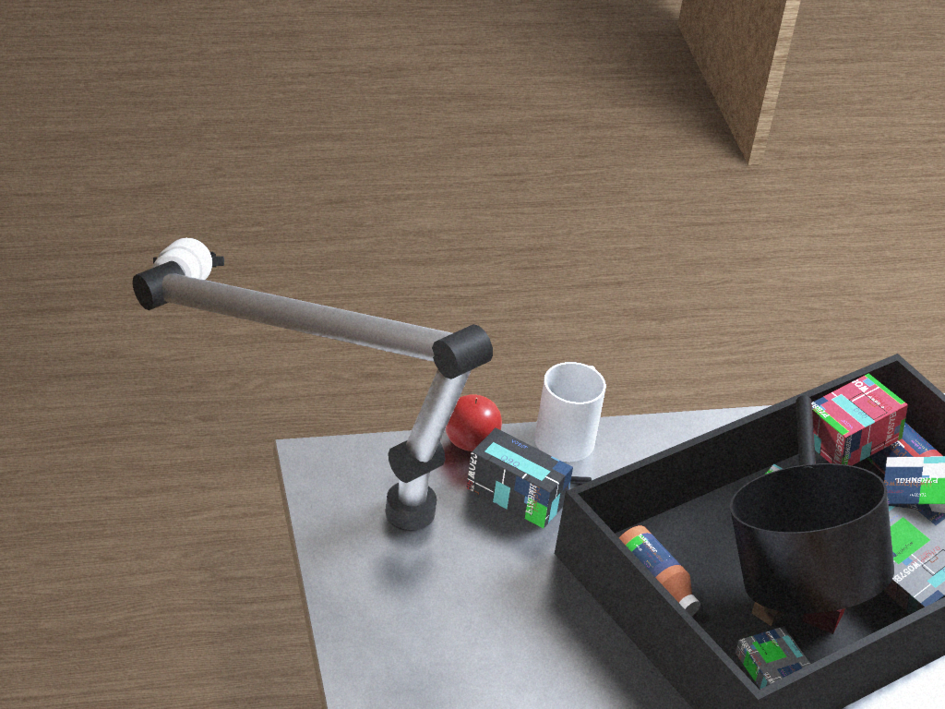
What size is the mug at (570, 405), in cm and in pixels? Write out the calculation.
Real size ≈ 14.2 cm
Edge pixels: (561, 461), (578, 362)
Size in the image = √((578 − 561)² + (461 − 362)²) = 100 px
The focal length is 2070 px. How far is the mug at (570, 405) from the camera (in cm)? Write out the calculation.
Distance = focal length × real size / size in the image = 2070 × 14.2 / 100 = 293.9 cm
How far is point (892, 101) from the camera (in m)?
4.92
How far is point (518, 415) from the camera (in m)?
3.96
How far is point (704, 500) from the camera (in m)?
2.91
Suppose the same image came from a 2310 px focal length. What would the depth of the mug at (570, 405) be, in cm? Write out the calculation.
Distance = focal length × real size / size in the image = 2310 × 14.2 / 100 = 328.0 cm
